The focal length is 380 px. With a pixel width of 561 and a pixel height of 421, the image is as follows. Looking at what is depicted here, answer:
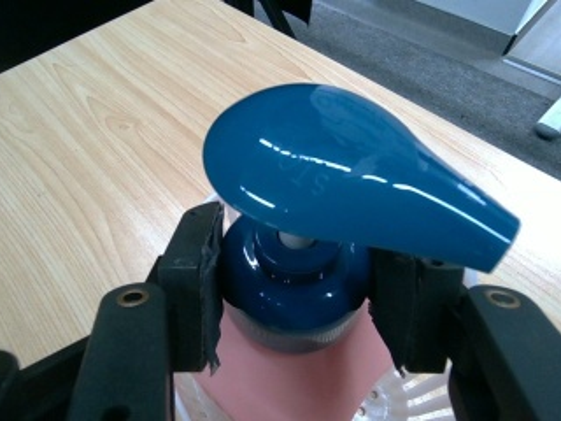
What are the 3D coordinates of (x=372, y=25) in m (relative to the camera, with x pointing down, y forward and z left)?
(-0.724, 1.507, -0.358)

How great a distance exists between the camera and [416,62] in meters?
1.376

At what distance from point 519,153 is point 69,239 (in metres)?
1.233

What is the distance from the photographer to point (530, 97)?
127.1 centimetres

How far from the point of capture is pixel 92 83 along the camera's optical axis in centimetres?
36.9

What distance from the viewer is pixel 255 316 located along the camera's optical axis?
0.081 metres

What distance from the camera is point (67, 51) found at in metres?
0.398

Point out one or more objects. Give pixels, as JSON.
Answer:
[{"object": "pump bottle", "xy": [300, 346]}]

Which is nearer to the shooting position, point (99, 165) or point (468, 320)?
point (468, 320)

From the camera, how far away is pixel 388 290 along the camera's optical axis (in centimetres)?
8.4

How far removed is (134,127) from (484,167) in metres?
0.297

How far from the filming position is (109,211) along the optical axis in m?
0.283

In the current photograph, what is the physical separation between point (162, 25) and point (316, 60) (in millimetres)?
184

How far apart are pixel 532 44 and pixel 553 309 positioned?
1515mm

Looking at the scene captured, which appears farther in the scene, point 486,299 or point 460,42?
point 460,42

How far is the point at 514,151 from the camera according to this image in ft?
3.761

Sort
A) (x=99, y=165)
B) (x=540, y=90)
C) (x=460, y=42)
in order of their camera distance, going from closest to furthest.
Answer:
(x=99, y=165), (x=540, y=90), (x=460, y=42)

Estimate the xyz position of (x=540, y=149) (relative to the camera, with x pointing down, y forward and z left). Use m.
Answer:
(-0.177, 1.151, -0.758)
